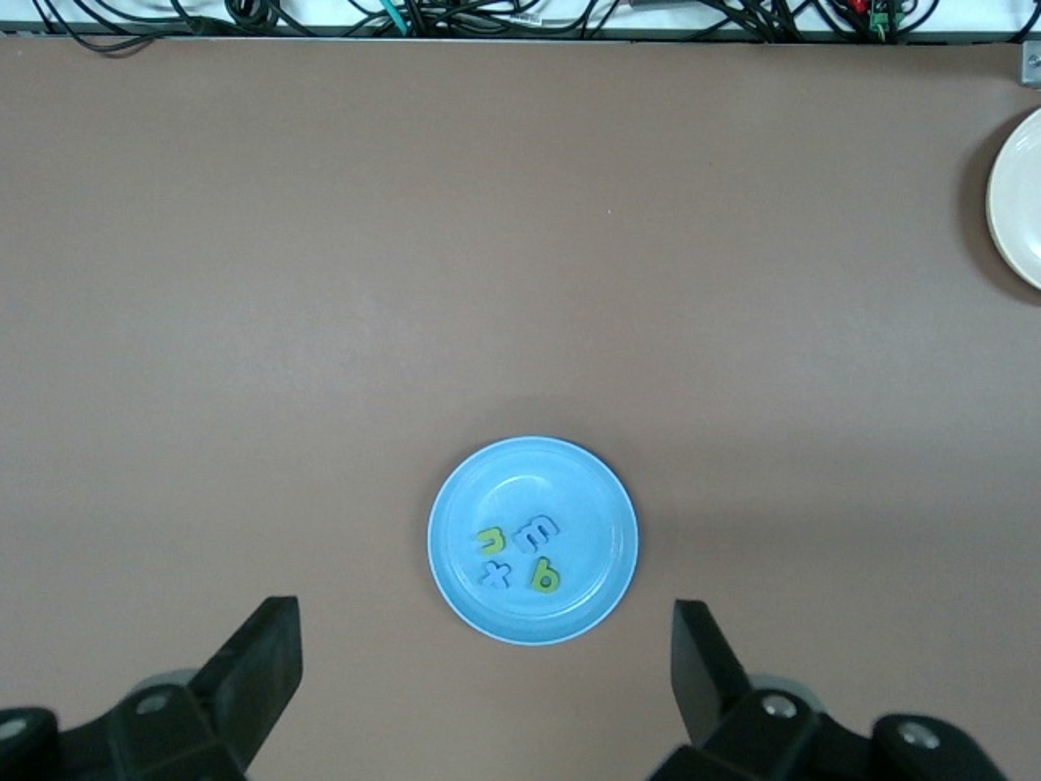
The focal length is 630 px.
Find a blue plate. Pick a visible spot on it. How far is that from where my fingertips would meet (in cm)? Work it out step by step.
Where the fingertips would meet: pixel (486, 635), depth ≈ 16.4 cm
Blue plate: pixel (474, 594), depth ≈ 61.5 cm
Ahead = object depth − fingertip depth = 61.5 − 16.4 = 45.1 cm
Right of the fingertips ≈ -4.0 cm
Down from the fingertips ≈ 13.0 cm
Distance = √(ahead² + right² + down²) = √(45.1² + (-4.0)² + 13.0²) = 47.1 cm
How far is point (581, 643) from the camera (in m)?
0.622
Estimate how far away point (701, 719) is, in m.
0.124
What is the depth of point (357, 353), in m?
0.623
